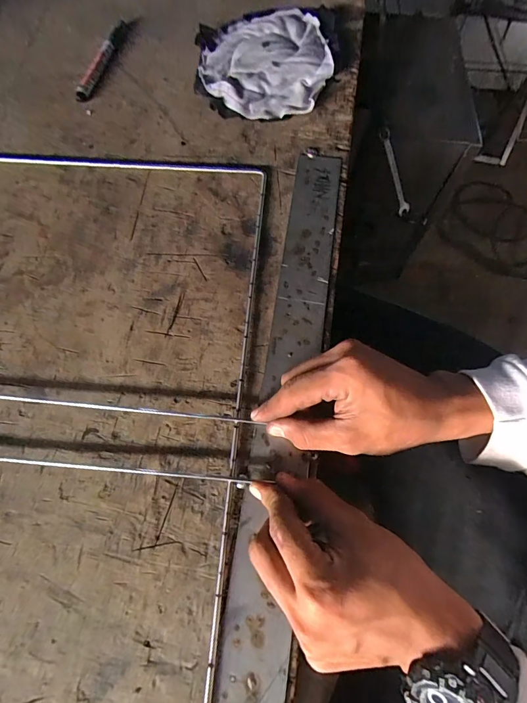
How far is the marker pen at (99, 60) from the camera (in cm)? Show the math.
Edge pixels: (123, 21), (78, 101)
Actual size across the line of sight ~ 10.8 cm
Size in pixels = sqrt((123 - 78)**2 + (101 - 21)**2) = 92 px
Focal length ~ 370 px
Depth = focal length * actual size / size in pixels = 370 * 10.8 / 92 = 43.4 cm
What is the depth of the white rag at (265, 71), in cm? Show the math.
Edge pixels: (197, 65), (335, 65)
Actual size across the line of sight ~ 15.6 cm
Size in pixels = 335 - 197 = 138 px
Depth = focal length * actual size / size in pixels = 370 * 15.6 / 138 = 41.8 cm
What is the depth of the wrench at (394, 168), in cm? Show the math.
Edge pixels: (384, 127), (406, 216)
Actual size across the line of sight ~ 14.1 cm
Size in pixels = sqrt((406 - 384)**2 + (216 - 127)**2) = 92 px
Depth = focal length * actual size / size in pixels = 370 * 14.1 / 92 = 56.7 cm
